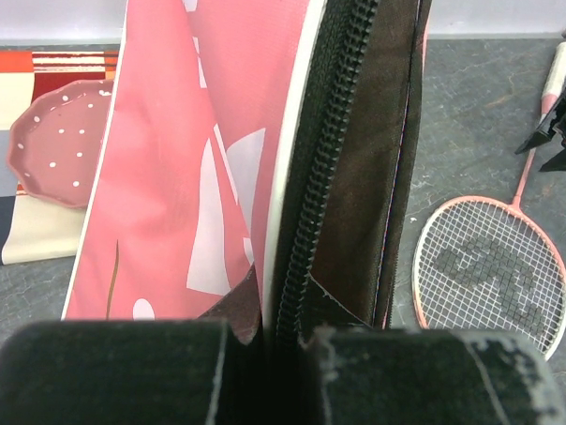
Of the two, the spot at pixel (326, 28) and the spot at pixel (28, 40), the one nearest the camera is the spot at pixel (326, 28).
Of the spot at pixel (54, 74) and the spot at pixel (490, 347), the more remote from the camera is the spot at pixel (54, 74).
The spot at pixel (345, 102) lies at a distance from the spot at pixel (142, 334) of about 6.0 cm.
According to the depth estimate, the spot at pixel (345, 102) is 7.6 cm from the camera.
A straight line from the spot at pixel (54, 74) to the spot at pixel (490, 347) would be 61.4 cm long.
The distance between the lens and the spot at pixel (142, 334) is 3.4 cm.
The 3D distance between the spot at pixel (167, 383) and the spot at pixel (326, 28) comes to 6.8 cm.
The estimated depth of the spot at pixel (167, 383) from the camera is 3.1 cm.
